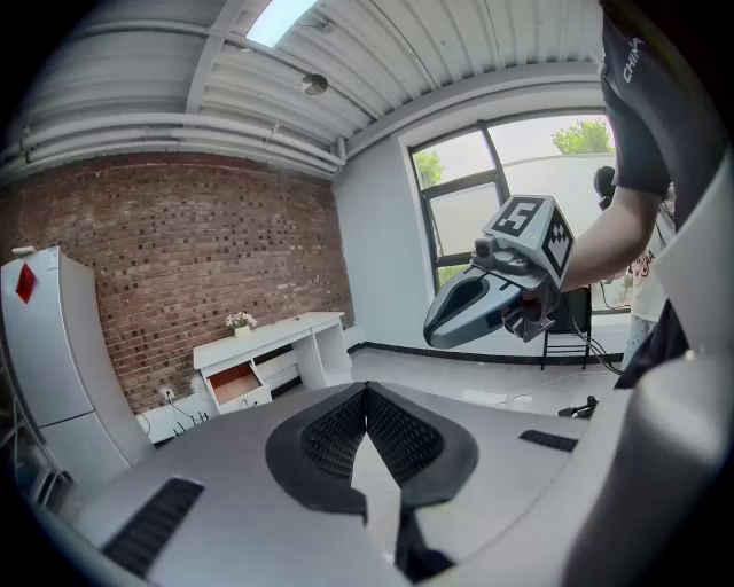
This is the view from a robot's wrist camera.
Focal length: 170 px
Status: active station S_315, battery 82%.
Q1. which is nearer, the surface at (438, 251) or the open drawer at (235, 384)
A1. open drawer at (235, 384)

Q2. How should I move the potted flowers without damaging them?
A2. Grip the pot gently by its sides, keep it upright, and avoid squeezing the blossoms.

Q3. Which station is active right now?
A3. The active station is S_315.

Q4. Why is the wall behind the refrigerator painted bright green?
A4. It isn't green; that wall is made of reddish-brown brick.

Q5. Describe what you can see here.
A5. A wide-angle view past black gripper fingers shows a room with a brick wall, a refrigerator, a white desk with flowers, a large window, and a person holding a gripper device with black-and-white markers on it.

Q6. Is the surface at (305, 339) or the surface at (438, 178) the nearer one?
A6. surface at (305, 339)

